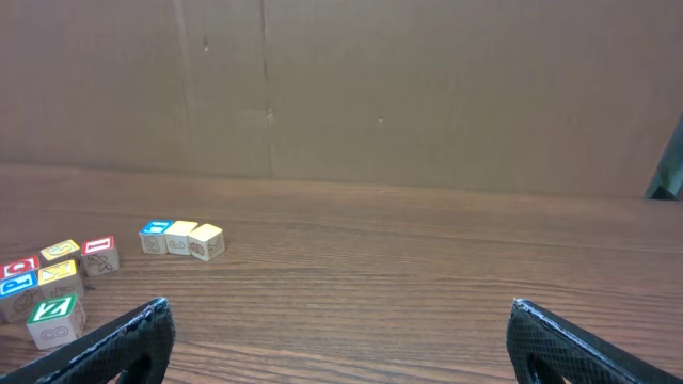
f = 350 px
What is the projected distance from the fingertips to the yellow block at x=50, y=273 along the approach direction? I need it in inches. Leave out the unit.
8.1
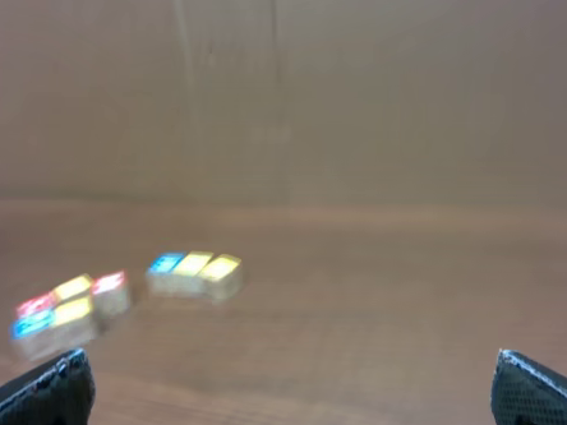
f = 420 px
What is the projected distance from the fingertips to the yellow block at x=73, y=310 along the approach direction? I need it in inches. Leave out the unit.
9.7
